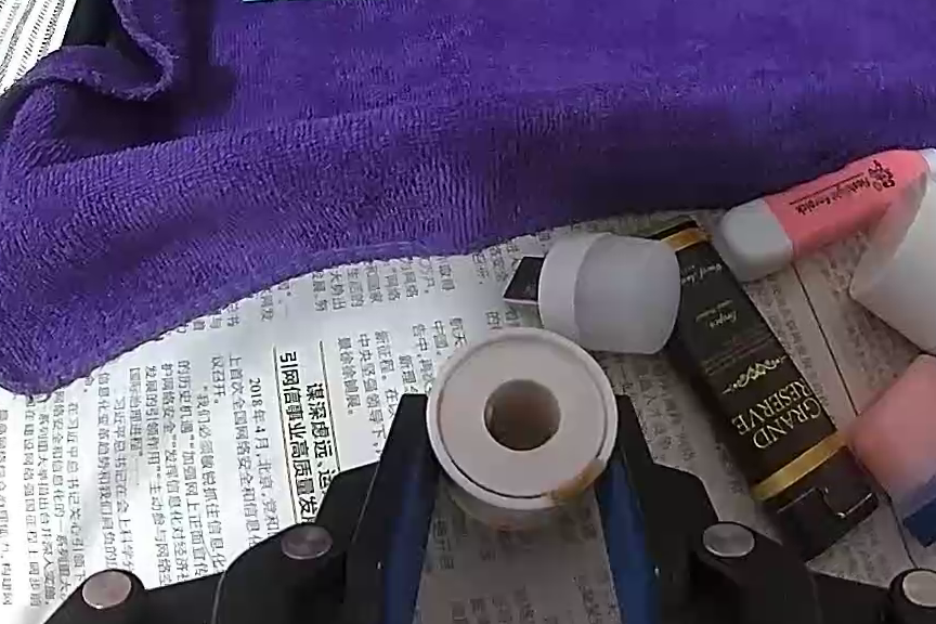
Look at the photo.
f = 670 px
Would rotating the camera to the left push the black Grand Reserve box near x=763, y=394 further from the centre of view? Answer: yes
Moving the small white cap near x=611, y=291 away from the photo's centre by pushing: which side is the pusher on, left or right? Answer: left
